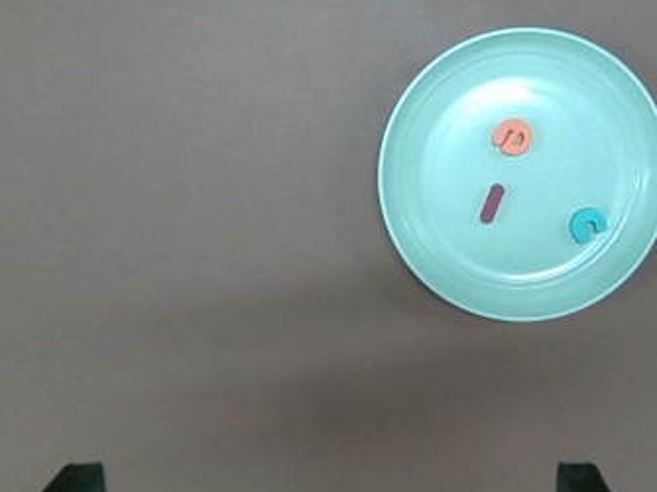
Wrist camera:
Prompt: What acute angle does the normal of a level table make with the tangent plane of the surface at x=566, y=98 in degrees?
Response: roughly 82 deg

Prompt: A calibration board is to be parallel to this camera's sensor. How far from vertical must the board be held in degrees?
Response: roughly 80 deg

